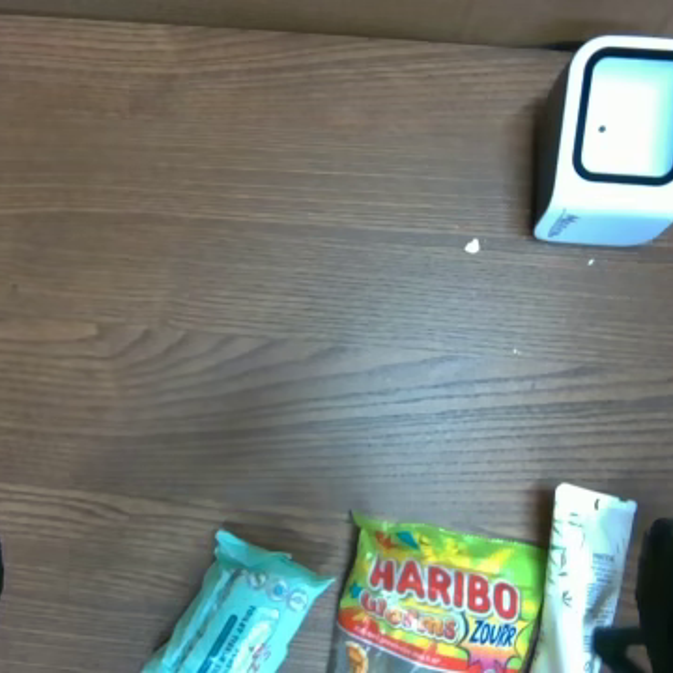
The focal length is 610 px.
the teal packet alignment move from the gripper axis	Left: 3 centimetres, then down: 25 centimetres.
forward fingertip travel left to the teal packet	21 centimetres.
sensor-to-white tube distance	40 centimetres.
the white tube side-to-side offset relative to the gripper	Right: 19 centimetres.
